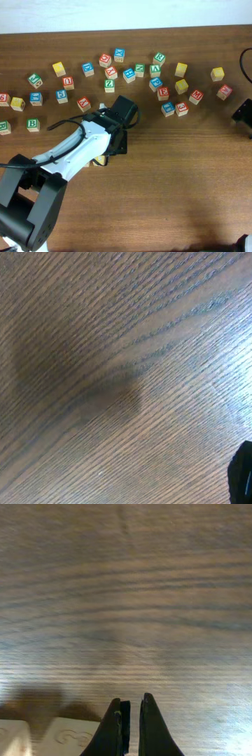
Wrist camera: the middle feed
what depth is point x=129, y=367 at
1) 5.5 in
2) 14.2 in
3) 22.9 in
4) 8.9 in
1) 5.5 in
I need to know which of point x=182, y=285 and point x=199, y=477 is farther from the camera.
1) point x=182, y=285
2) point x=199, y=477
2) point x=199, y=477
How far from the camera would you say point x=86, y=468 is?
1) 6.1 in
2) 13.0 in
1) 6.1 in
